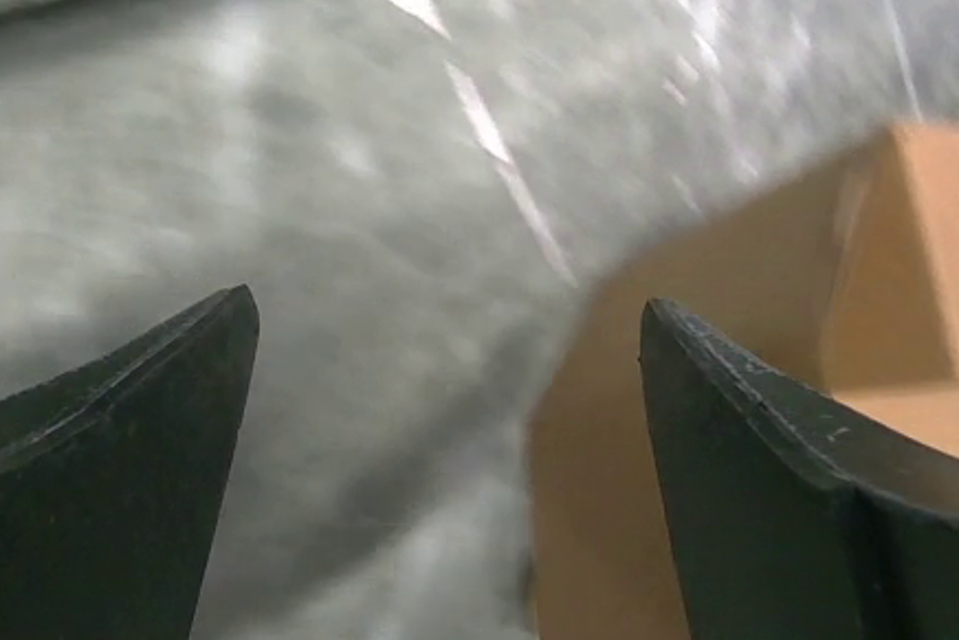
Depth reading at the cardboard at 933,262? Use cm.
15.5
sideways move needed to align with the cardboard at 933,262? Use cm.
right: 8.8
